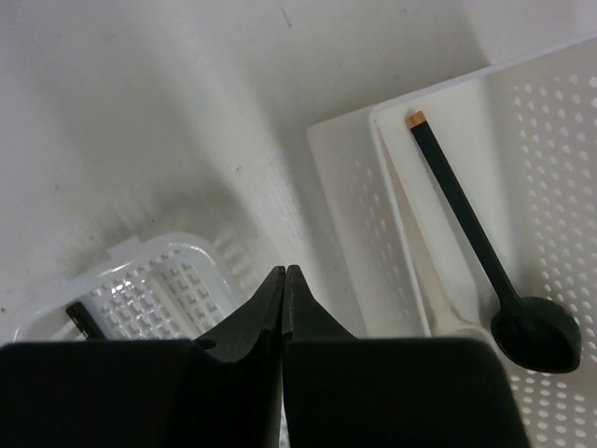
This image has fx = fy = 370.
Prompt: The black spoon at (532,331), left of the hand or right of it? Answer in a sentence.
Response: Horizontally, the black spoon at (532,331) is offset from the gripper to the right.

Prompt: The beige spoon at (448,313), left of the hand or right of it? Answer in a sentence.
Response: Horizontally, the beige spoon at (448,313) is offset from the gripper to the right.

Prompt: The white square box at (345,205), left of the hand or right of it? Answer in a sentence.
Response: Horizontally, the white square box at (345,205) is offset from the gripper to the right.

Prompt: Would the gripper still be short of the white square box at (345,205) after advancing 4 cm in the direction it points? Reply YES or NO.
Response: YES

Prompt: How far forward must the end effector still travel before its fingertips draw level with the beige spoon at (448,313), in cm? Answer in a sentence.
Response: Only counting the approach direction, the beige spoon at (448,313) is forward of the fingertip plane by 2.7 cm.

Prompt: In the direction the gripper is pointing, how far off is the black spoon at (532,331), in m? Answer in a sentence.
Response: The gripper's remaining advance to be level with the black spoon at (532,331) is 0.007 m.

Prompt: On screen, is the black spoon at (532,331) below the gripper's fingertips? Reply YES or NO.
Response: YES.

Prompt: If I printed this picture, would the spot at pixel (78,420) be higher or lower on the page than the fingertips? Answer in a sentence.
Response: In the picture, the spot at pixel (78,420) appears lower than the fingertips.

